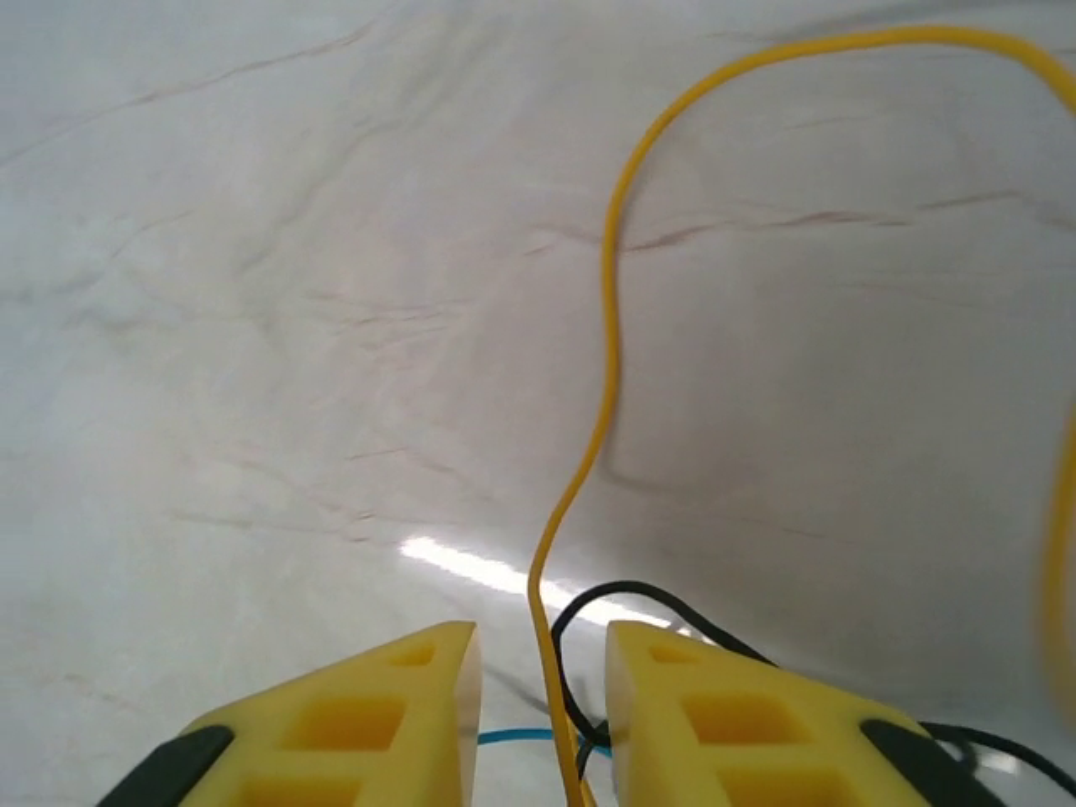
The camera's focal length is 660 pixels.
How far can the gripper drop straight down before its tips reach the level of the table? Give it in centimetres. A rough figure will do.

I'd estimate 3 centimetres.

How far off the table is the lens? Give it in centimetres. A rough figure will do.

The camera is at 11 centimetres.

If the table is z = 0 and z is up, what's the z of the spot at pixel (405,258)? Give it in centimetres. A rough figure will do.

Its height is 0 centimetres.

